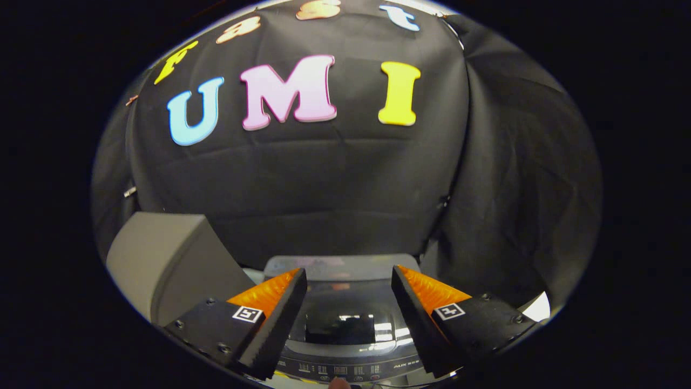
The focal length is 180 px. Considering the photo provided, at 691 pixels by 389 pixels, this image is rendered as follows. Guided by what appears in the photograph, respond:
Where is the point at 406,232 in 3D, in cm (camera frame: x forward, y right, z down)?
(86.4, 30.0, 17.8)

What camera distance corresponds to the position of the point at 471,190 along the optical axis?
2.084ft

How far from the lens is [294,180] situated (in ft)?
2.123

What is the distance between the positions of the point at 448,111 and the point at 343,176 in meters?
0.542

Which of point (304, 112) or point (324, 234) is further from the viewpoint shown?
point (324, 234)

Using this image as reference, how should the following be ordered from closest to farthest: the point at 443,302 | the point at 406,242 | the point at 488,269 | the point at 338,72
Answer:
the point at 443,302, the point at 338,72, the point at 488,269, the point at 406,242

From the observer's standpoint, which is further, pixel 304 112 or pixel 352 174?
pixel 352 174

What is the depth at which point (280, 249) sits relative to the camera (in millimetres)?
825

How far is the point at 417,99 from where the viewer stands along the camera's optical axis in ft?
1.698

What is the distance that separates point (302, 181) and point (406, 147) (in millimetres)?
425

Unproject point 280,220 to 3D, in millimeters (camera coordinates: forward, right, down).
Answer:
(734, -296, 92)

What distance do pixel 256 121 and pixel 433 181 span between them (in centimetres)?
76.7

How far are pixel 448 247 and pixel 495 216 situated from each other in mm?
338

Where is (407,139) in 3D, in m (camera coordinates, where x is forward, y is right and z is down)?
(0.609, 0.224, -0.271)

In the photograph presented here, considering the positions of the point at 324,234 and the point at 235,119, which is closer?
the point at 235,119

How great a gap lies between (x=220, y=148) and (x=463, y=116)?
100.2cm

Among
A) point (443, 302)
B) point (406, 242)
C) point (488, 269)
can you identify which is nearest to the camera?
point (443, 302)

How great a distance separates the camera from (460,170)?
67.9cm

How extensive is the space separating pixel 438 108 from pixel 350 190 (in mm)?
530

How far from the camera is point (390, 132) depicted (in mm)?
589

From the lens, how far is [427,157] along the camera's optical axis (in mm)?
657

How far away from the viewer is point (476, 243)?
615 mm

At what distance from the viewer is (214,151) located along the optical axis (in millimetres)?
521
